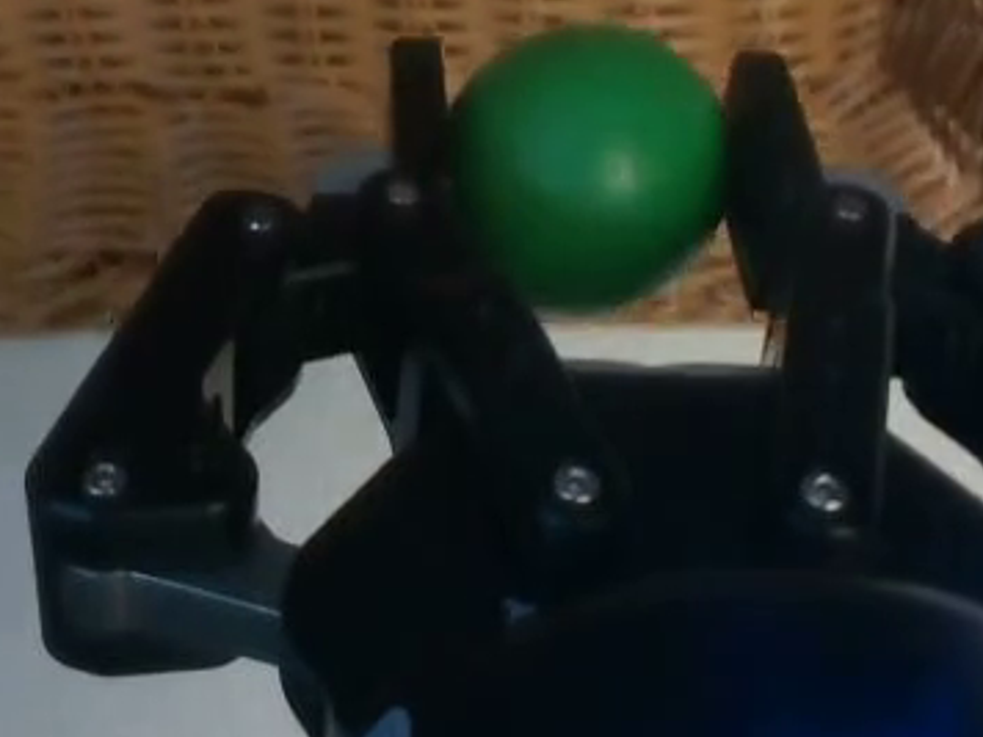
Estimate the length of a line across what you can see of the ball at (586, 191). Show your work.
Physical size: about 3.6 cm
Endpoints: (586, 26), (586, 313)
Size in the image = 313 - 26 = 287 px
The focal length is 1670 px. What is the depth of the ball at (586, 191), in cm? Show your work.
Depth = focal length * physical size / size in the image = 1670 * 3.6 / 287 = 20.9 cm
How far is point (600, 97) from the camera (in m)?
0.20
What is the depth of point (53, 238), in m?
0.34
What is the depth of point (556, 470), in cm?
13.8
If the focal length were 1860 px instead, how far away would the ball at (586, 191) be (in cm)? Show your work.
Depth = focal length * physical size / size in the image = 1860 * 3.6 / 287 = 23.3 cm
